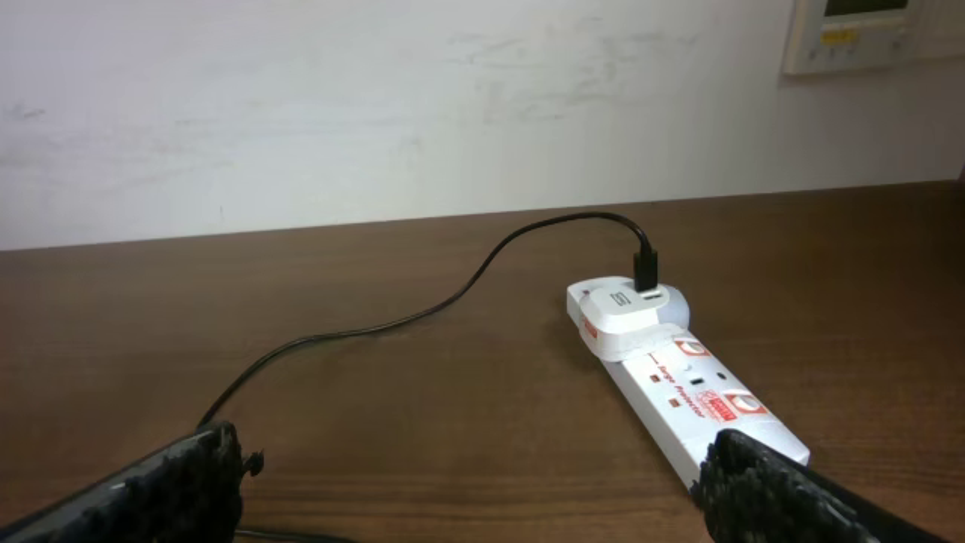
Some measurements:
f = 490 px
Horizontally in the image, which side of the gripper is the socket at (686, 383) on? right
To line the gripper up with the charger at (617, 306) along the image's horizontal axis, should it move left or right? right
